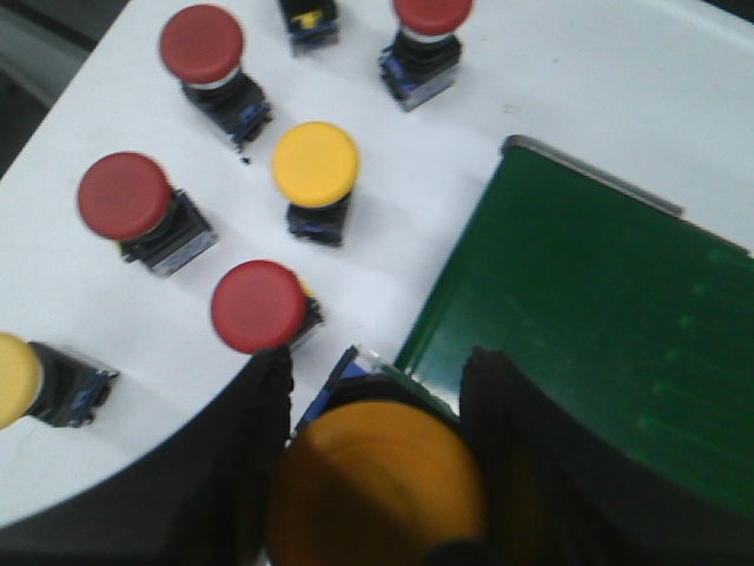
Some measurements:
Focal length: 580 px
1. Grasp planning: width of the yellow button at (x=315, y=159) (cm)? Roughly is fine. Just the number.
4
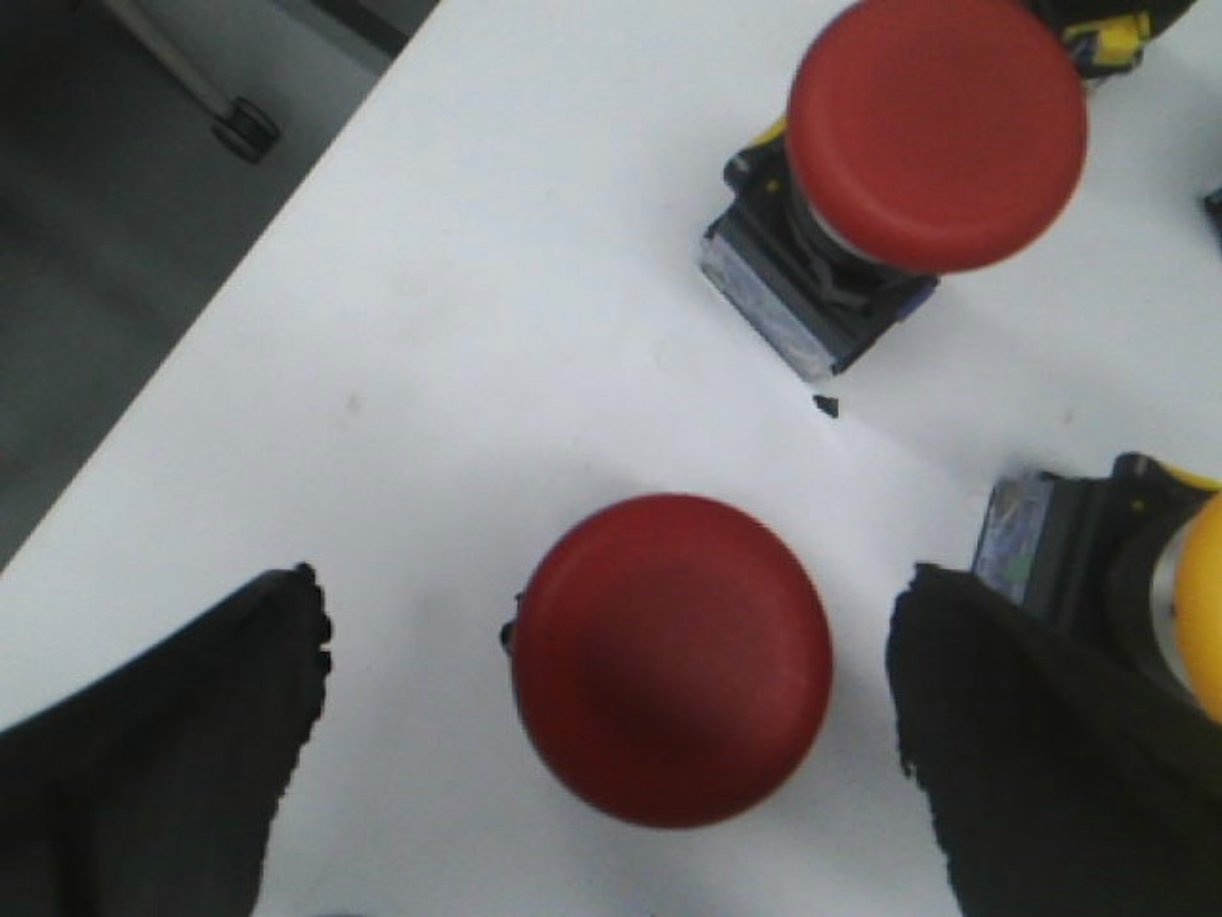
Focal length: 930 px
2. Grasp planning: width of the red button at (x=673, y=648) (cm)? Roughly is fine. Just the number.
4
